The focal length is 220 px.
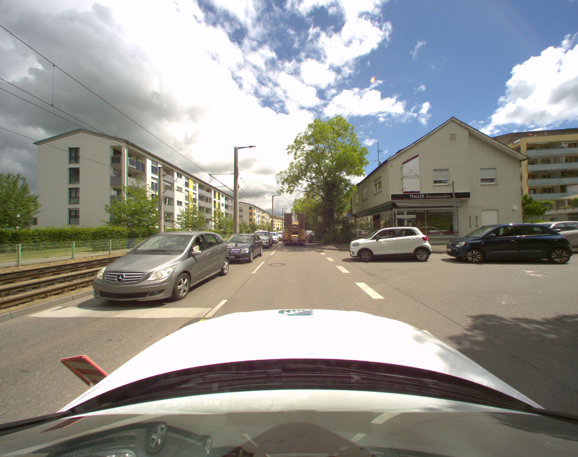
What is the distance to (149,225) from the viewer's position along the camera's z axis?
2325 cm

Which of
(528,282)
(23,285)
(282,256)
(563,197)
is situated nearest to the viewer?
(528,282)

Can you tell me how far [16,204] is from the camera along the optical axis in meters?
18.0

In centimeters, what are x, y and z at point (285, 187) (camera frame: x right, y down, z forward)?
(-100, -508, 2776)

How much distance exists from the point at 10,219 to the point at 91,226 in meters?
11.7

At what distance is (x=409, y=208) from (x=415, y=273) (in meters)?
10.9

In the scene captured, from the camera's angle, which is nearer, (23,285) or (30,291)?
(30,291)

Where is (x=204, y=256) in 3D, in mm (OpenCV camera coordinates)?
(-2528, 823, 6176)

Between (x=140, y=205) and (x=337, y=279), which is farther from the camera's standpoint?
(x=140, y=205)

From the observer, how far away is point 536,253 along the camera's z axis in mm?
8101

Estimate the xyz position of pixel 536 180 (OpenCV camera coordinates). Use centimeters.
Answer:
(4523, -862, 4017)

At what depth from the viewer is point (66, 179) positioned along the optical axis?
96.8 feet

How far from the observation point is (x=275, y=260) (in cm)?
1167

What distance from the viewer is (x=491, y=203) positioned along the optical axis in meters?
16.6

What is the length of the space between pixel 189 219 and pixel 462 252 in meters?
38.2

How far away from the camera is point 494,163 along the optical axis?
16.7 metres

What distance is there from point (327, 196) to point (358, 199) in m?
4.81

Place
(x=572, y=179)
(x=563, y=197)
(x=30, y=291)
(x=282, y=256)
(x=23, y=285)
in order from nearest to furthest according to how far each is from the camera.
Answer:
1. (x=30, y=291)
2. (x=23, y=285)
3. (x=282, y=256)
4. (x=563, y=197)
5. (x=572, y=179)

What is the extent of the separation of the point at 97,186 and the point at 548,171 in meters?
74.8

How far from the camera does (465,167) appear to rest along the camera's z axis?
1644cm

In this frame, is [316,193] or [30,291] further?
[316,193]

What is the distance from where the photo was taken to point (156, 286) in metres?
4.51

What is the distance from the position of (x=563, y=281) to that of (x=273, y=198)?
46.5m
